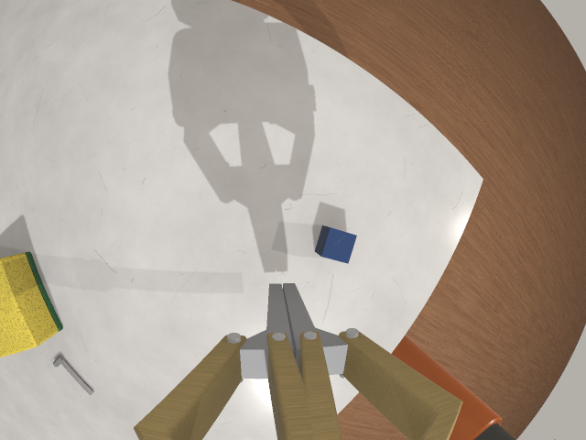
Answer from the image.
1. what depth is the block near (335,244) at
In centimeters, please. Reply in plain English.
Measured from the camera, the block near (335,244) is 14.5 centimeters away.
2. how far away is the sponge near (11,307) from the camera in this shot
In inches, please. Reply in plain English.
From the lens, the sponge near (11,307) is about 3.6 inches away.
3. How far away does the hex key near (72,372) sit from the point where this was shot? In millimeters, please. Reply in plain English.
Measured from the camera, the hex key near (72,372) is 133 millimeters away.
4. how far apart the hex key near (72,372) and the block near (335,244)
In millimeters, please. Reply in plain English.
Measured in 3D, the distance from the hex key near (72,372) to the block near (335,244) is 244 millimeters.
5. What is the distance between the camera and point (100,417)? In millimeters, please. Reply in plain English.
Point (100,417) appears at a camera distance of 141 millimeters.
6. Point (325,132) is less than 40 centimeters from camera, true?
Yes.
